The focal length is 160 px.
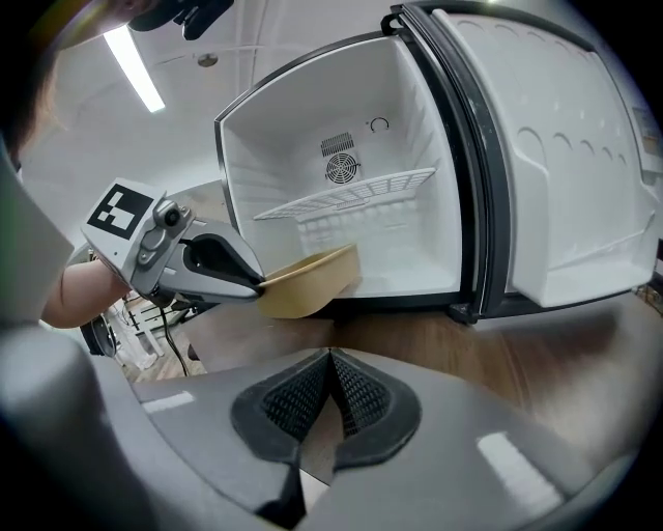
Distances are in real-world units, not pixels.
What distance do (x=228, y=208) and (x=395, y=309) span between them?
386 mm

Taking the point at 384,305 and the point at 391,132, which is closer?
the point at 384,305

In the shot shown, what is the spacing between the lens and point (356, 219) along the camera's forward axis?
1.391ft

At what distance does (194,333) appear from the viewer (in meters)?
0.320

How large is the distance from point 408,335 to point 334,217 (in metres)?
0.357

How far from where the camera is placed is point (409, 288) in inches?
8.96

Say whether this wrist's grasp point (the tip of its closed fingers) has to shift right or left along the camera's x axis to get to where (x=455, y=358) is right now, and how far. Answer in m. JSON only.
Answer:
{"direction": "right", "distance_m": 0.154}

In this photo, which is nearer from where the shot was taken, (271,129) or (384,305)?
(384,305)

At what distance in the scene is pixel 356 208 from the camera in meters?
0.415

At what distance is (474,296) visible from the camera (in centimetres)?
16.2

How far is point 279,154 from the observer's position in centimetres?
39.3

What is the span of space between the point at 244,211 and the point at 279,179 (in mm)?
173

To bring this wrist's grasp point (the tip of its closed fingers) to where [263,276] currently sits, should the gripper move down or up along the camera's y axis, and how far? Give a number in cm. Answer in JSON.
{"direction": "up", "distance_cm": 4.2}

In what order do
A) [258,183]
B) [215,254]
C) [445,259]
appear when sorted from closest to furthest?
1. [215,254]
2. [445,259]
3. [258,183]

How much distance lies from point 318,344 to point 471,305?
0.762ft

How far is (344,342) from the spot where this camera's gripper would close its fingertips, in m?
0.135

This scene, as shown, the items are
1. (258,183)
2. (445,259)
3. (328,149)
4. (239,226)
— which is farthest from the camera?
(328,149)

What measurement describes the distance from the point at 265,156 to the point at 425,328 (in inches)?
20.76

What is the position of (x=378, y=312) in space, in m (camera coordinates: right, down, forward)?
(0.084, 0.085, 0.271)

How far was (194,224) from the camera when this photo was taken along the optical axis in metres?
0.140

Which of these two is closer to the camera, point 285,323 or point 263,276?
point 263,276

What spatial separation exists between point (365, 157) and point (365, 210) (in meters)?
0.142

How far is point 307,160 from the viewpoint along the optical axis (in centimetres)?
40.6

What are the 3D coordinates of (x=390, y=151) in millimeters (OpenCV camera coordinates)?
(147, -291, 334)

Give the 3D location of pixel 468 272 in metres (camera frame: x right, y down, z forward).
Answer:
(0.192, 0.009, 0.180)

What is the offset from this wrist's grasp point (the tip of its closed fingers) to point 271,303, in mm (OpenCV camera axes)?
(-58, -13, 52)

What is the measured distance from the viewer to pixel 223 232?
15.5cm
